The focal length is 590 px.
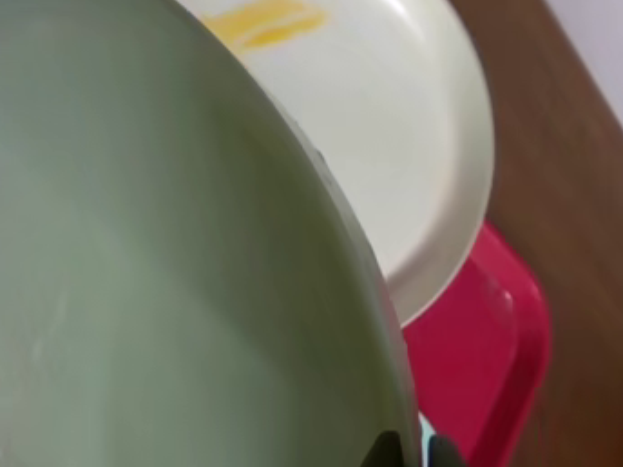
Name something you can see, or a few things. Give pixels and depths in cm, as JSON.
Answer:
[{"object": "white plate", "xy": [366, 89], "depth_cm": 28.7}, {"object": "pale mint plate", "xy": [76, 288], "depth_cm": 13.1}]

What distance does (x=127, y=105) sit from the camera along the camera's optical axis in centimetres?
11.3

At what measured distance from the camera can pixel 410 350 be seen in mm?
313

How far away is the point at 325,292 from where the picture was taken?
0.332 ft

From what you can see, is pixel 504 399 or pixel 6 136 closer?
pixel 6 136

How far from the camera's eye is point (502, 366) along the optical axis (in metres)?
0.347

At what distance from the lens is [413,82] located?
292 mm

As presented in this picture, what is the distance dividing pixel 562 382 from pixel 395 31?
0.846 ft

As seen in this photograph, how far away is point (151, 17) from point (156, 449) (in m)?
0.086

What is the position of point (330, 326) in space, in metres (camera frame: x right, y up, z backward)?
(0.004, -0.016, -0.102)

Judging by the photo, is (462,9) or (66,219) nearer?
(66,219)

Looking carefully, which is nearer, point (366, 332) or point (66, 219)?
point (366, 332)

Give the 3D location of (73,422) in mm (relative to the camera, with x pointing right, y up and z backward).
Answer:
(-52, -42, -141)

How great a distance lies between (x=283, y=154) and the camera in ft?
0.326

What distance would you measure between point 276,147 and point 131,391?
0.064 m

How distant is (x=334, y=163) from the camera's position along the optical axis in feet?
0.928

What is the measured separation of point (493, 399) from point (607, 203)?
0.183 meters

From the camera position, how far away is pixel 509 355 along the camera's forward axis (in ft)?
1.148
